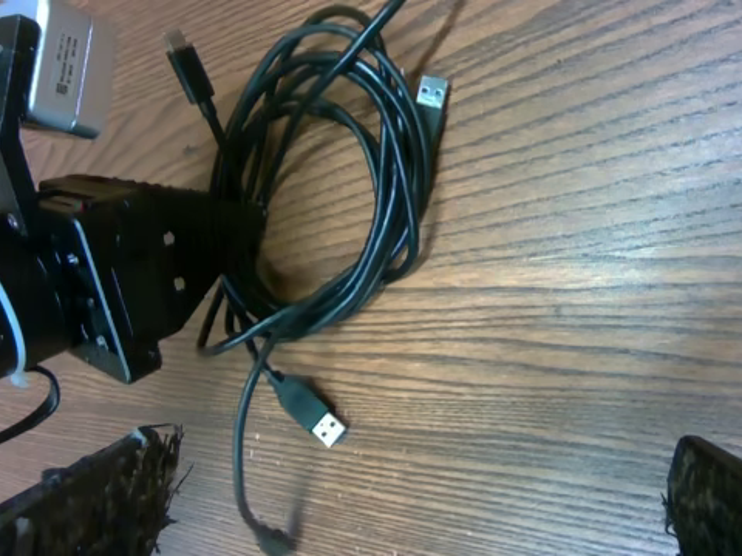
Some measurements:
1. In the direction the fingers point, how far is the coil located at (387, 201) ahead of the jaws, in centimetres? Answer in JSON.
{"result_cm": 13.8}
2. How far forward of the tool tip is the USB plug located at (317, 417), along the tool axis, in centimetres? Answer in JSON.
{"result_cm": 12.6}
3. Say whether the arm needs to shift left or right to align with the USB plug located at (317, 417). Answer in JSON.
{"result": "left"}
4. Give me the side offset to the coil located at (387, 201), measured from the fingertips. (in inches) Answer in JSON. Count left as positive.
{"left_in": 0.7}
